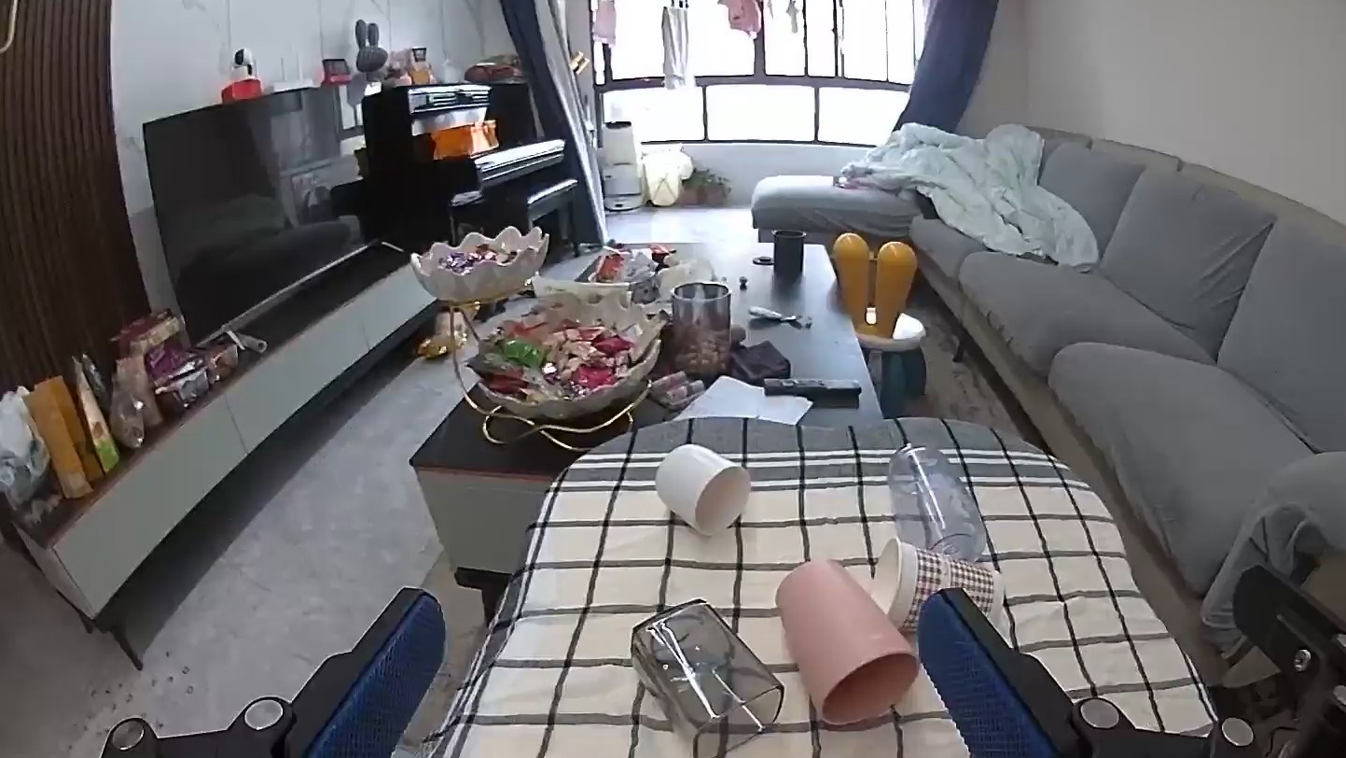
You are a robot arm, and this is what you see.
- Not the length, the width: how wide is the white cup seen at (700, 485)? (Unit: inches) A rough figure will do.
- 3 in
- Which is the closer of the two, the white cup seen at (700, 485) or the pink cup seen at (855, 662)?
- the pink cup
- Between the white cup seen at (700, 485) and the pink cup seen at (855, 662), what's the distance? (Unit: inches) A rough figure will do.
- 8 in
